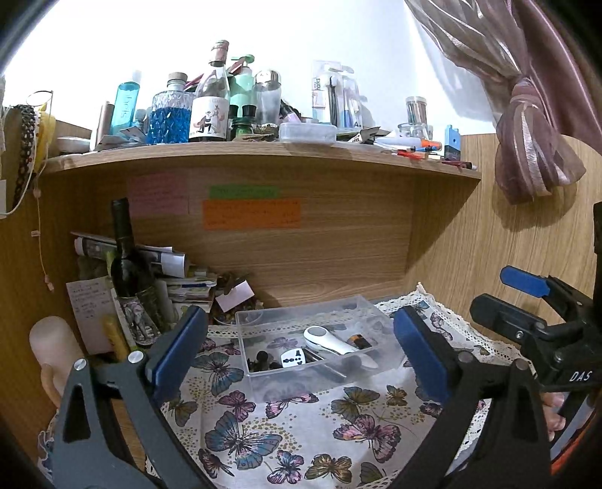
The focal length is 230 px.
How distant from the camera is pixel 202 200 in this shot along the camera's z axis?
0.431 m

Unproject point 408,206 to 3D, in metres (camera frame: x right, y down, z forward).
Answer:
(0.289, -0.098, 0.566)

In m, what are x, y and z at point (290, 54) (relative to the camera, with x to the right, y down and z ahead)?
(-0.023, -0.439, 0.407)

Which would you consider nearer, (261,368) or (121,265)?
(121,265)

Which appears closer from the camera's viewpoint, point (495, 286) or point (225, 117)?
point (225, 117)

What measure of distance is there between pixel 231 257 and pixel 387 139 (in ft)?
1.254

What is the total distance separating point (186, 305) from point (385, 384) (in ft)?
1.180

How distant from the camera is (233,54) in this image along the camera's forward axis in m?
0.373

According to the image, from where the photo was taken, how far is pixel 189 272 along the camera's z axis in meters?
0.408

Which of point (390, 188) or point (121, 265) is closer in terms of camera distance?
point (121, 265)

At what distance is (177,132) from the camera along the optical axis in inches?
9.51

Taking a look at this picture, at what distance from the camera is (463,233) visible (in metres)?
0.410

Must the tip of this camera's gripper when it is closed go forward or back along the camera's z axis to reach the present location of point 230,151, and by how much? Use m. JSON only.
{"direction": "forward", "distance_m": 0.101}

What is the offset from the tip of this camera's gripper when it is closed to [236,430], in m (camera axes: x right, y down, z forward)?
(-0.082, 0.209, 0.088)

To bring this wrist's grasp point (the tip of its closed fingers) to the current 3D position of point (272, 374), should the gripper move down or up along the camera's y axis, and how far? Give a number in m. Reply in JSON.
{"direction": "down", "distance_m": 0.131}

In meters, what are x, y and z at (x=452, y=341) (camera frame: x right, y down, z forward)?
(0.325, 0.211, 0.381)

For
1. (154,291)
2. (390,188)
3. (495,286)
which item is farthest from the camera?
(390,188)

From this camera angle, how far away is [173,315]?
0.346 meters

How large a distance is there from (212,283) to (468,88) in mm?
716

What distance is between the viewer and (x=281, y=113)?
353mm

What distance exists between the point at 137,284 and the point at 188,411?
19.4 centimetres

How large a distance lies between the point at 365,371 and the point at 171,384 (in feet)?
1.080

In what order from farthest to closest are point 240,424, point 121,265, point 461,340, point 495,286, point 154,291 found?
point 461,340
point 495,286
point 154,291
point 121,265
point 240,424

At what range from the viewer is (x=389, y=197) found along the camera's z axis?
1.787ft

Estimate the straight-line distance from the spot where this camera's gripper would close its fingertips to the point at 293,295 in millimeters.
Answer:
420

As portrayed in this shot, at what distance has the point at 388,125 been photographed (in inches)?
20.34

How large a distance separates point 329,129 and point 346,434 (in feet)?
1.233
